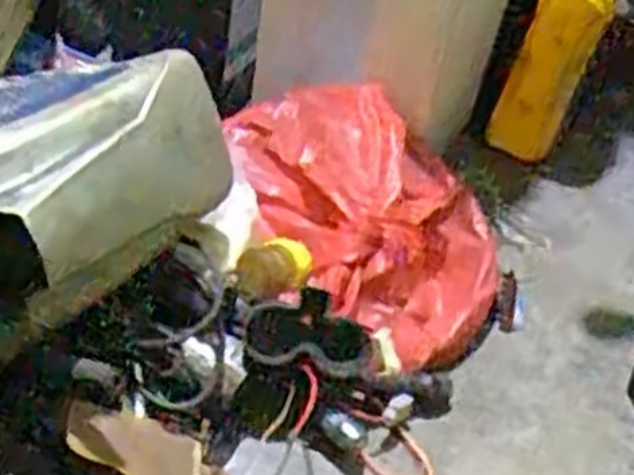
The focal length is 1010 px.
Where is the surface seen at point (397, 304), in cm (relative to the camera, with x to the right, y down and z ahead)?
(5.5, 4.7, 71.2)

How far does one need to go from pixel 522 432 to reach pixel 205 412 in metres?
0.219

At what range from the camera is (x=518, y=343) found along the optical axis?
2.483ft

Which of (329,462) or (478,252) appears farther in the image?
(478,252)

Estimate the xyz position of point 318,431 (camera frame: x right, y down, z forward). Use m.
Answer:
(0.000, 0.125, 0.658)

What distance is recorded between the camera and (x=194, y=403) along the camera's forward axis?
645 millimetres

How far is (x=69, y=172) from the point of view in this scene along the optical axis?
0.536 meters

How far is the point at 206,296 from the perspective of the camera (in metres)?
0.631

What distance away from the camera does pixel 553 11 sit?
2.733ft

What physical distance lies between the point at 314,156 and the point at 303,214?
0.139 ft

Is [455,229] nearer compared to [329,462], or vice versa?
[329,462]

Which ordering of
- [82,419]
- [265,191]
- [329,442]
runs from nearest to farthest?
1. [82,419]
2. [329,442]
3. [265,191]

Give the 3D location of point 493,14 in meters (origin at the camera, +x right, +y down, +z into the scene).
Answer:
(0.151, -0.193, 0.896)

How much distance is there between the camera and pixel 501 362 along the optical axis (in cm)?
74.3

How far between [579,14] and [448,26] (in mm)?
139

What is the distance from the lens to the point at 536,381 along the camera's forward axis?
2.429 ft

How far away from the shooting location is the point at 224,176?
2.082 feet

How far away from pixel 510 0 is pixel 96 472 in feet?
1.720

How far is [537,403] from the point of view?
2.389 feet

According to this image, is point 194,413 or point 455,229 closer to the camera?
point 194,413

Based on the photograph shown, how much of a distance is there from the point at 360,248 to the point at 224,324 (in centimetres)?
11.0

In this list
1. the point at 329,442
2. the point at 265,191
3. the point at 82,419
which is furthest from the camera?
the point at 265,191

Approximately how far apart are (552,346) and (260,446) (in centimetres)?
23.8
